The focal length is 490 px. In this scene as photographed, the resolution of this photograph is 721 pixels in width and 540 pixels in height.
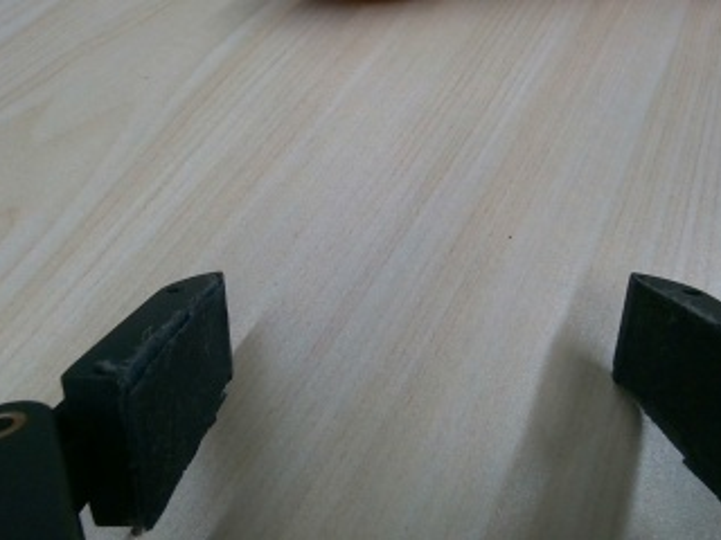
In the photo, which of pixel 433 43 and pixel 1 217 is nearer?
pixel 1 217

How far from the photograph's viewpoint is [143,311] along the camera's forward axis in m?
0.073

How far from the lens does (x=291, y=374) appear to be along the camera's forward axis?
0.104 m

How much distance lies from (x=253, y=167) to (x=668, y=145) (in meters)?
0.113

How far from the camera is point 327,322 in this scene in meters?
0.109

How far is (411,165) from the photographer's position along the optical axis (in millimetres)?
129

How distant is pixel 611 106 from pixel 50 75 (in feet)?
0.542

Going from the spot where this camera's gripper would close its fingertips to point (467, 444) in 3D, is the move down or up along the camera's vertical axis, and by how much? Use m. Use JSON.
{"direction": "down", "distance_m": 0.027}

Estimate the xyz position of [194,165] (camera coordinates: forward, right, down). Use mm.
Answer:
(131, -43, -28)

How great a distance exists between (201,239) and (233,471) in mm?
54

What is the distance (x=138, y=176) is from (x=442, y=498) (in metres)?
0.107

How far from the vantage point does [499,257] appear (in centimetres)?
11.5

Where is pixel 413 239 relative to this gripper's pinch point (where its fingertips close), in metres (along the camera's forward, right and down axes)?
(0.005, -0.002, -0.015)

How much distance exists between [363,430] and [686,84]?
0.137 m

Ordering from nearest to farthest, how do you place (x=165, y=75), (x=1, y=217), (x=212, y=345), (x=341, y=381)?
(x=212, y=345)
(x=341, y=381)
(x=1, y=217)
(x=165, y=75)

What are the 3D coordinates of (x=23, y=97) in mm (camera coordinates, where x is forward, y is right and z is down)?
(144, -97, -50)

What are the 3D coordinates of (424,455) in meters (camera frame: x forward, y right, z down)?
(0.095, 0.013, 0.036)

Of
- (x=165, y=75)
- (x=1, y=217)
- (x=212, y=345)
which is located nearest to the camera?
(x=212, y=345)

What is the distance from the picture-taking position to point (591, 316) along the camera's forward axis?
0.108 metres

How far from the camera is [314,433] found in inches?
3.86

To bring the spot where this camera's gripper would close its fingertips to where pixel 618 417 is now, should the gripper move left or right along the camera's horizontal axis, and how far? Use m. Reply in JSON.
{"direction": "right", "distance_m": 0.038}

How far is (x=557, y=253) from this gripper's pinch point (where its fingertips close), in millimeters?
35

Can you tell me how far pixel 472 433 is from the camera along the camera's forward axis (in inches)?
3.82

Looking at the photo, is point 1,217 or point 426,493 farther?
point 1,217

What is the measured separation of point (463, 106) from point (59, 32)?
129 millimetres

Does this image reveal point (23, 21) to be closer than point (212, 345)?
No

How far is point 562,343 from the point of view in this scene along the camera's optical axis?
0.105 m
